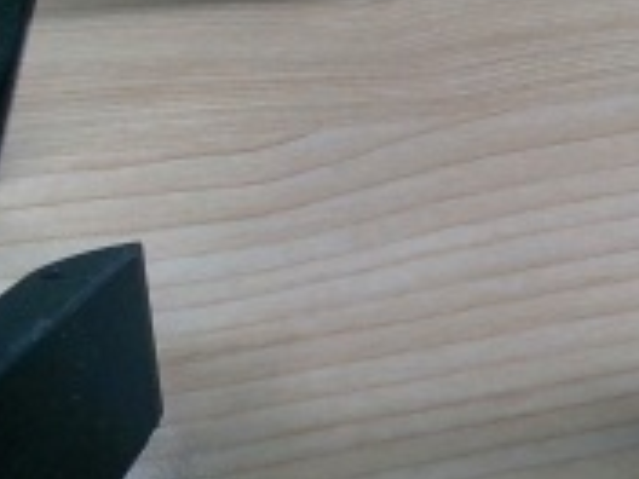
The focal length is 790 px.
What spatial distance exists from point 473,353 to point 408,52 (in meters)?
0.104

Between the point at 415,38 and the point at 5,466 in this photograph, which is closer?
the point at 5,466

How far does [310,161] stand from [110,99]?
0.198 ft

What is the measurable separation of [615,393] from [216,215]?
9.8cm

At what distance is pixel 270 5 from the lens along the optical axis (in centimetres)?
24.7

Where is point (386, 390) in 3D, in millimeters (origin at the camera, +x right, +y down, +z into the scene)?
(14, 30, 154)

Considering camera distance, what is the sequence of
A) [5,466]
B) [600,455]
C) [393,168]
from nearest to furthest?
[5,466] → [600,455] → [393,168]

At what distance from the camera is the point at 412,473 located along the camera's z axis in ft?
0.469

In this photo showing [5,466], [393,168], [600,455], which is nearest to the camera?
[5,466]

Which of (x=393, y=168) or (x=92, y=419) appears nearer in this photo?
(x=92, y=419)

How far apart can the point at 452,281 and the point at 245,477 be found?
60 mm

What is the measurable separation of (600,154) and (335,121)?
6.9 centimetres

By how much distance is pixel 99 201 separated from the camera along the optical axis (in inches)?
7.66

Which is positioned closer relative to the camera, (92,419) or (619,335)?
(92,419)

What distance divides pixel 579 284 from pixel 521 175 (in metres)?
0.035

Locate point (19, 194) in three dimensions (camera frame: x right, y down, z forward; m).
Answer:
(-0.071, -0.011, 0.198)

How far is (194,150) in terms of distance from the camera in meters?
0.204

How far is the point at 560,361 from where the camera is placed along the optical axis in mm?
156

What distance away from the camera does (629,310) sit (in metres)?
0.162

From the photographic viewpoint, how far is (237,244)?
0.182m

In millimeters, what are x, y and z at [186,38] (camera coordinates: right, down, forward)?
(-38, -59, 236)

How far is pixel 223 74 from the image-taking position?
0.225 meters

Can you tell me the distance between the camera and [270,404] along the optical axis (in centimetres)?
15.5
